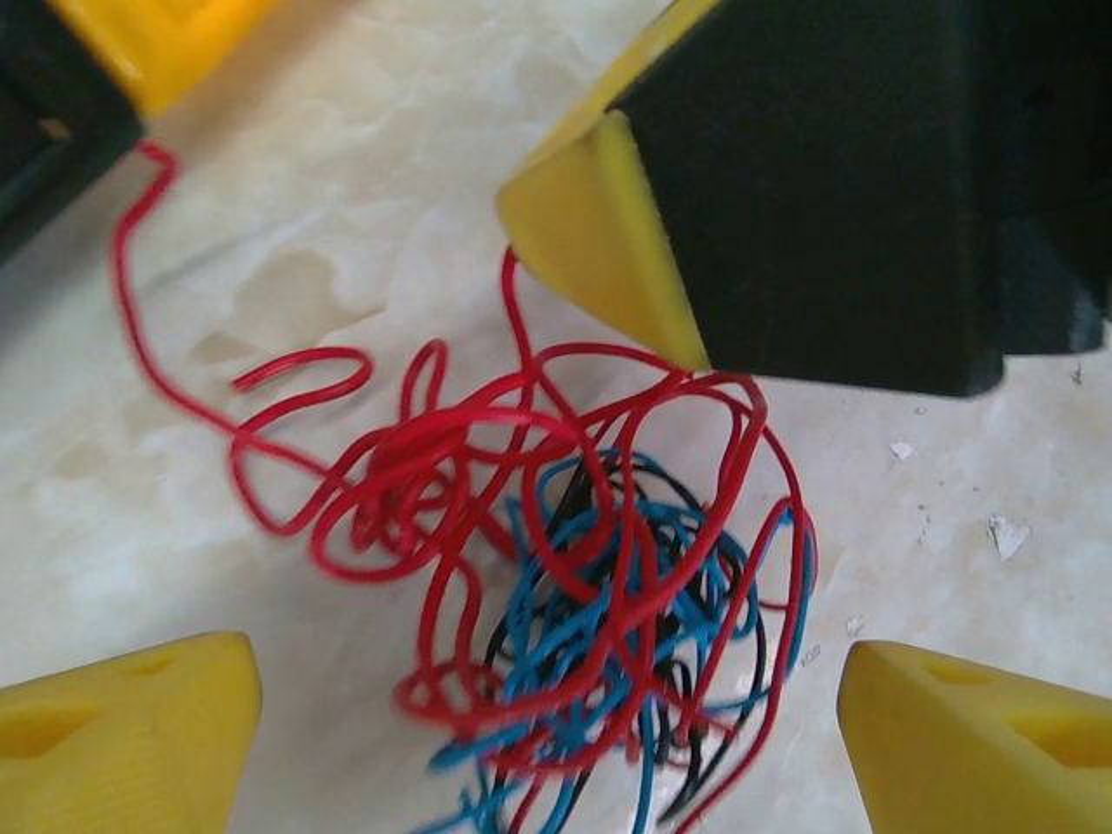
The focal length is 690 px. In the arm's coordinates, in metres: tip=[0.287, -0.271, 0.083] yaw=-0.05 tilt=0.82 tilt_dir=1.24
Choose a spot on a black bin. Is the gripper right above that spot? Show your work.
Black bin: pixel (35, 122)
Going straight down, the gripper lands at: (466, 663)
Gap right in the picture ~ -0.091 m
Gap up in the picture ~ 0.093 m
Picture right, in the arm's axes = (cos(yaw), sin(yaw)) = (cos(-0.05), sin(-0.05)) = (0.999, -0.050)
Picture up, in the arm's axes = (-sin(yaw), cos(yaw)) = (0.050, 0.999)
Move = gap right * picture right + gap up * picture up = -0.091 * (0.999, -0.050) + 0.093 * (0.050, 0.999) = (-0.086, 0.097) m
Target = tip + move = (0.287, -0.271) + (-0.086, 0.097) = (0.201, -0.174) m
Length of the move = sqrt((-0.086)**2 + 0.097**2) = 0.130 m
Lined up (within 0.02 m)? 0.130 >= 0.02, so no
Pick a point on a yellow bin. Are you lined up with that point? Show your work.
Yellow bin: pixel (165, 44)
Going straight down, the gripper lands at: (466, 663)
Gap right in the picture ~ -0.073 m
Gap up in the picture ~ 0.116 m
Picture right, in the arm's axes = (cos(yaw), sin(yaw)) = (cos(-0.05), sin(-0.05)) = (0.999, -0.050)
Picture up, in the arm's axes = (-sin(yaw), cos(yaw)) = (0.050, 0.999)
Move = gap right * picture right + gap up * picture up = -0.073 * (0.999, -0.050) + 0.116 * (0.050, 0.999) = (-0.067, 0.120) m
Target = tip + move = (0.287, -0.271) + (-0.067, 0.120) = (0.220, -0.151) m
Length of the move = sqrt((-0.067)**2 + 0.120**2) = 0.137 m
Lined up (within 0.02 m)? 0.137 >= 0.02, so no
